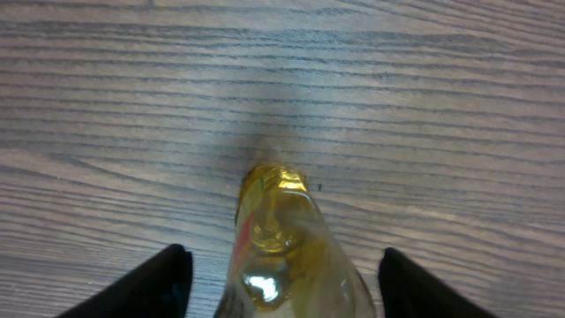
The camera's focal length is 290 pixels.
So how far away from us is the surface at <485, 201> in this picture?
20.6cm
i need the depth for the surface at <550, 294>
22.4cm
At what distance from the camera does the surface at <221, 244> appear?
19.8cm
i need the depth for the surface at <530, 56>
18.9cm
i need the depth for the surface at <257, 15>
17.4cm
